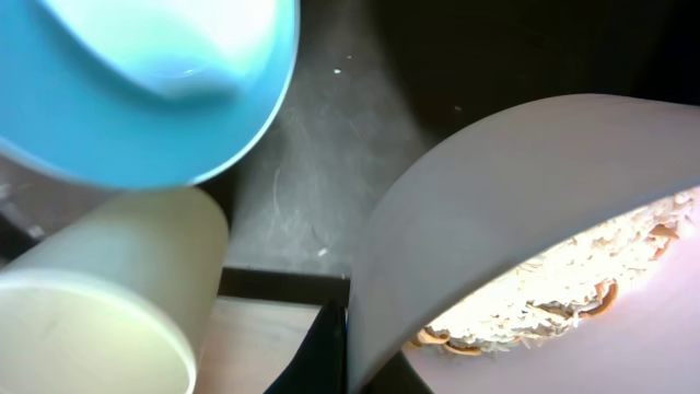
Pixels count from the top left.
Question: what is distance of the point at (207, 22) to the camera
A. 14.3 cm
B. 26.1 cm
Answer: A

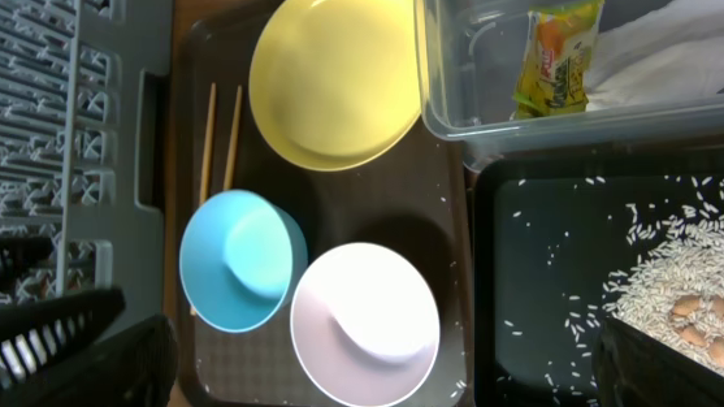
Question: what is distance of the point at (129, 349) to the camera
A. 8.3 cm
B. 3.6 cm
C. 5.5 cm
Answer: A

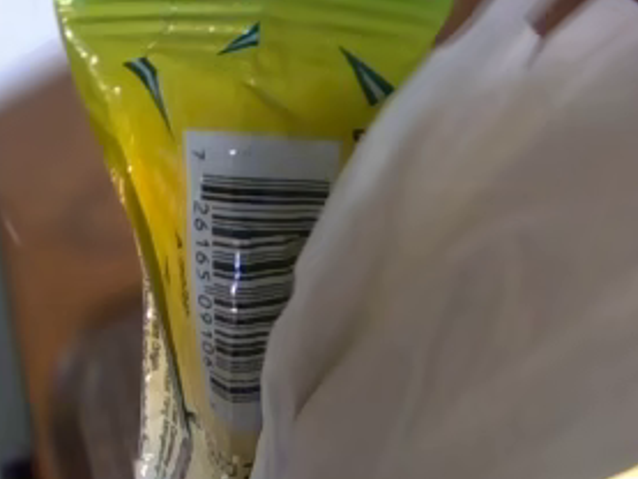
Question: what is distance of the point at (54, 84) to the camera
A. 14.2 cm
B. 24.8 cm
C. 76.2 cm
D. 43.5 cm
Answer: D

